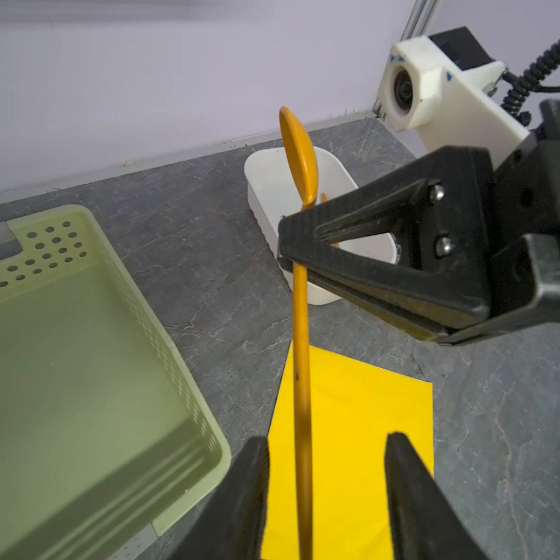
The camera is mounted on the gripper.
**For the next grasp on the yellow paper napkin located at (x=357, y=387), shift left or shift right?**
right

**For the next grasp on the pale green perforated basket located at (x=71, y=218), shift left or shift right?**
left

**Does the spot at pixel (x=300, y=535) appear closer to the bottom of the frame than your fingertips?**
yes

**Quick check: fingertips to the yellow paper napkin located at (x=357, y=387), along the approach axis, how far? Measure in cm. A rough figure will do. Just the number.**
24

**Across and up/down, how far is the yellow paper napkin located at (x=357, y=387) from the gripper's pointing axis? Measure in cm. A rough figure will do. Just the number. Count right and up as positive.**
(5, -21)

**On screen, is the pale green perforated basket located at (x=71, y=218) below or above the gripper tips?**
above

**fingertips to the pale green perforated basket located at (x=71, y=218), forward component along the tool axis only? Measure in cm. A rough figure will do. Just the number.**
26

